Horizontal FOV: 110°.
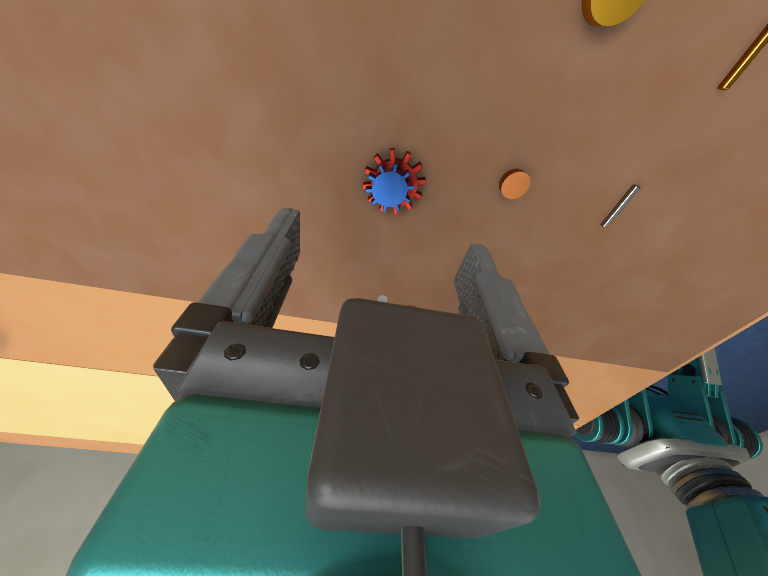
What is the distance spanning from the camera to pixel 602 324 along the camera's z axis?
1.001ft

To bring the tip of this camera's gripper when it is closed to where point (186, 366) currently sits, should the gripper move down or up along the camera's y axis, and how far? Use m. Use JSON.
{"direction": "down", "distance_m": 0.044}

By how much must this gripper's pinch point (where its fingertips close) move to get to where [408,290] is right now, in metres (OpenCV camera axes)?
(0.025, 0.026, 0.121)

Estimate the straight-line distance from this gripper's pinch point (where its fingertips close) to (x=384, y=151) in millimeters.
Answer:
81

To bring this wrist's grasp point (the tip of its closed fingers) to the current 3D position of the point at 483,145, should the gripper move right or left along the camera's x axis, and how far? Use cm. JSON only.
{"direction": "right", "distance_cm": 6.9}

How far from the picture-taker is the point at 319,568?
0.136ft

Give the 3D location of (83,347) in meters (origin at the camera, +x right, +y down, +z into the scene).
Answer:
(-0.398, 0.079, 0.359)

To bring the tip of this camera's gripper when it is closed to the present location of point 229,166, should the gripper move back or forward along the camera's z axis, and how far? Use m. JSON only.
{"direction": "forward", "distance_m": 0.044}

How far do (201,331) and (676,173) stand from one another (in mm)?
305

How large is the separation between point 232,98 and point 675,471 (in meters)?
0.86

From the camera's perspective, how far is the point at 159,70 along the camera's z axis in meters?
0.16

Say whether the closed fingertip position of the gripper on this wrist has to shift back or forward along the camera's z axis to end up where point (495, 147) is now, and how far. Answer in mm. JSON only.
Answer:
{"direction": "forward", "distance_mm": 31}

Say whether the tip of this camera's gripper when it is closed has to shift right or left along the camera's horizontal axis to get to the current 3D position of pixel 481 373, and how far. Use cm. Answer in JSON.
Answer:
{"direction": "right", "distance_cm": 1.8}

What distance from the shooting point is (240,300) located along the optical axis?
9.0 cm

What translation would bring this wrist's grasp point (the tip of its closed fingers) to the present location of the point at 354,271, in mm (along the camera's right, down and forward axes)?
(-28, 7, 106)

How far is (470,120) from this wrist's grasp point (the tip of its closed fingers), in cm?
10.6

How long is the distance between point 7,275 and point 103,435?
47.4 cm

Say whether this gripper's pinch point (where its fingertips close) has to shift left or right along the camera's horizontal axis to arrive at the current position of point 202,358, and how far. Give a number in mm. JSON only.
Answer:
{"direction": "left", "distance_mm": 42}

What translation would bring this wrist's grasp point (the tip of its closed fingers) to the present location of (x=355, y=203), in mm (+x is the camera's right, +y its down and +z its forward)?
(-23, -45, 61)

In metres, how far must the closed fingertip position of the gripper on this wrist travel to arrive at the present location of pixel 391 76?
0.10
